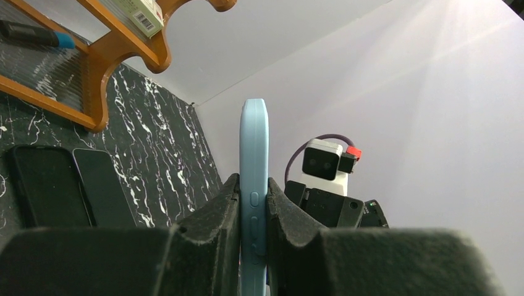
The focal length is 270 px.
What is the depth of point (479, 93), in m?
0.709
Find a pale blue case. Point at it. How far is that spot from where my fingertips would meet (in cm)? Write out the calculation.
Where the fingertips would meet: pixel (252, 182), depth ~ 14.9 cm
Pale blue case: pixel (253, 120), depth ~ 11.5 cm
Ahead = object depth - fingertip depth = 11.5 - 14.9 = -3.4 cm
Right of the fingertips ~ 0.1 cm
Down from the fingertips ~ -3.1 cm
Distance = sqrt(ahead**2 + right**2 + down**2) = sqrt((-3.4)**2 + 0.1**2 + (-3.1)**2) = 4.6 cm
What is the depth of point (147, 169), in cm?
52.8
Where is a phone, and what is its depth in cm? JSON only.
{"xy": [110, 209], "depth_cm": 38.9}
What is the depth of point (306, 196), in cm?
30.7
